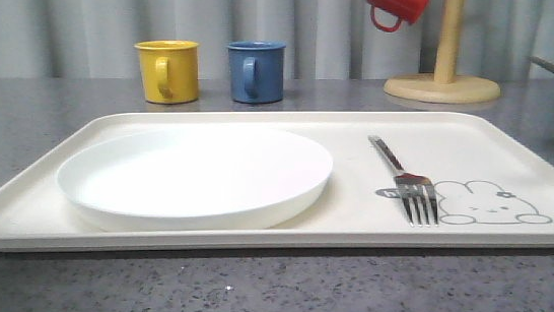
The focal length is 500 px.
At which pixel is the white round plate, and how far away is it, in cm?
(104, 181), 36.4 cm
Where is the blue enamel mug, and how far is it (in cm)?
(257, 65), 59.2 cm
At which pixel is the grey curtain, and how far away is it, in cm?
(26, 22), 74.7 cm
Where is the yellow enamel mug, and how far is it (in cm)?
(169, 66), 58.8 cm
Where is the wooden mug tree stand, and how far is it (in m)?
(443, 85), 0.665 m
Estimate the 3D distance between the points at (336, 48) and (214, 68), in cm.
18.9
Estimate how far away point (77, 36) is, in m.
0.815
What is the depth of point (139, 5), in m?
0.761
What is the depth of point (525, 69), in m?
0.823
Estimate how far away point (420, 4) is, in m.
0.612
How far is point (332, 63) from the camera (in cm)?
76.3
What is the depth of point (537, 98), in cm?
78.2
